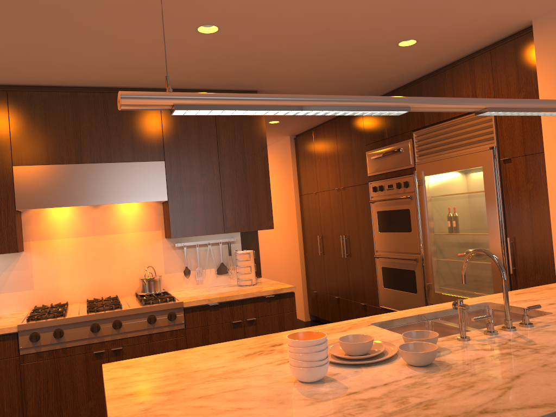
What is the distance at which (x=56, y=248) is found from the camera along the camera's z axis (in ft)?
12.5

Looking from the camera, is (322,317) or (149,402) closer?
(149,402)

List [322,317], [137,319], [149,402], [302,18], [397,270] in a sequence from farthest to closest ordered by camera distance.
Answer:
[322,317] > [397,270] > [137,319] > [302,18] > [149,402]

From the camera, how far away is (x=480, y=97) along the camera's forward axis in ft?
11.7

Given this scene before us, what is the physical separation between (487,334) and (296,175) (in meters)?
4.88

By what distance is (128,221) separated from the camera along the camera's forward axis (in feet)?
13.2

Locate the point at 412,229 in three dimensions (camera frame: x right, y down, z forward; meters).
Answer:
(1.23, 0.20, 4.41)

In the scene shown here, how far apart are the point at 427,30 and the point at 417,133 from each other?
129 cm

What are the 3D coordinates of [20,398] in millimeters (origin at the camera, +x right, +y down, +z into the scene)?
(-1658, 1227, 3104)

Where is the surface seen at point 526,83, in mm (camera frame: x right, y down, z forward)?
(1650, -830, 3192)

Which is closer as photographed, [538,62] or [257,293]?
[538,62]

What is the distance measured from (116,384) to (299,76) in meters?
2.84

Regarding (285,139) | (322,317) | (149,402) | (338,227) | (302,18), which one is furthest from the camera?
(285,139)

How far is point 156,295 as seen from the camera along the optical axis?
389 centimetres

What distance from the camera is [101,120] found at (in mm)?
3693

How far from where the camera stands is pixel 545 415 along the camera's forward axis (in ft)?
4.01

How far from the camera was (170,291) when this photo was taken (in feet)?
13.5

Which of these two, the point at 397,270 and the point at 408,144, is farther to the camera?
the point at 397,270

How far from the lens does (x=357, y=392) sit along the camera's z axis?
1.47 metres

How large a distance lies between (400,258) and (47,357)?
3053 millimetres

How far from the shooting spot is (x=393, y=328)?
2408 millimetres

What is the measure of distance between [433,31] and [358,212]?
2459 mm

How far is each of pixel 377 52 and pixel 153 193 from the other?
2.00 meters
